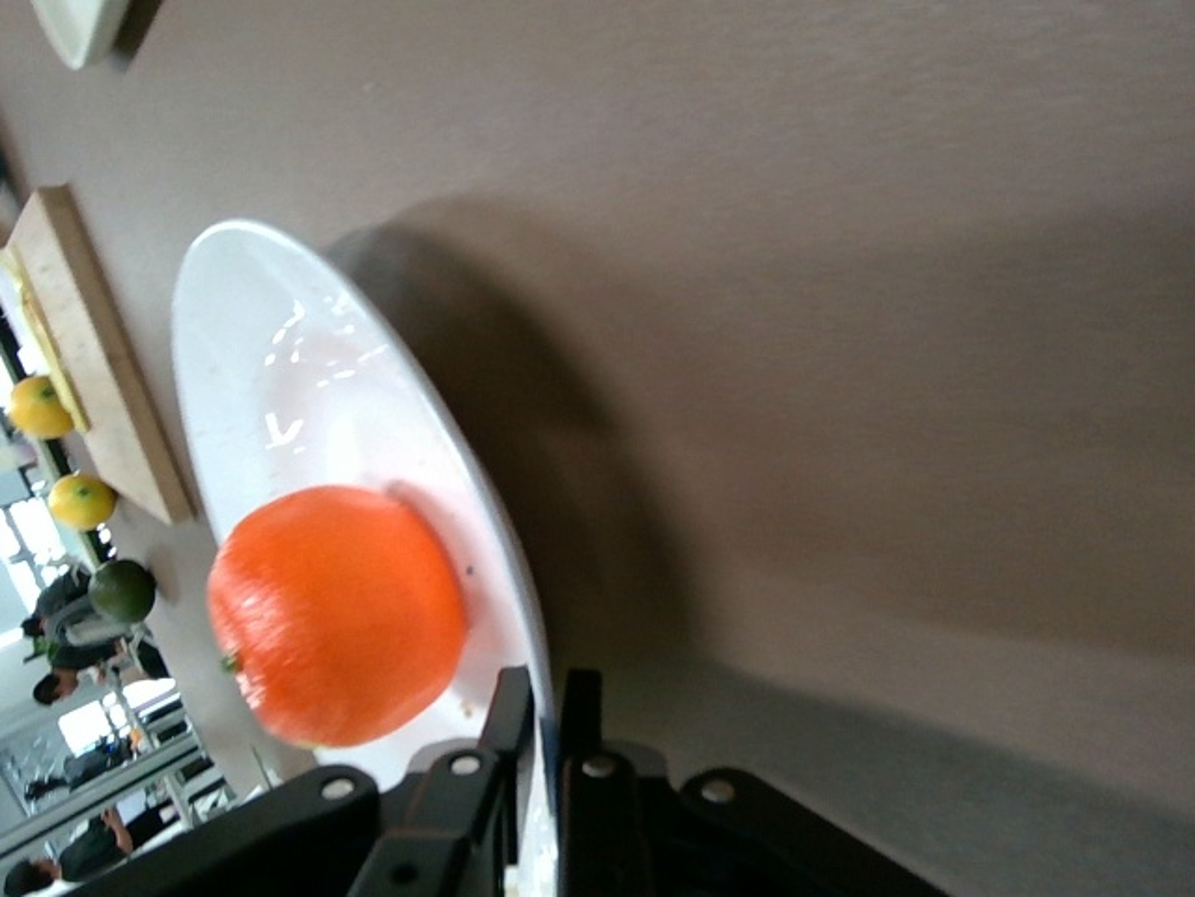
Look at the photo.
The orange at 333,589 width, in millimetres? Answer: Roughly 59 millimetres.
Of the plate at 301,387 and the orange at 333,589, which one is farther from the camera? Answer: The plate.
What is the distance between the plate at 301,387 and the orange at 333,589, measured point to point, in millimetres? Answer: Roughly 76 millimetres.
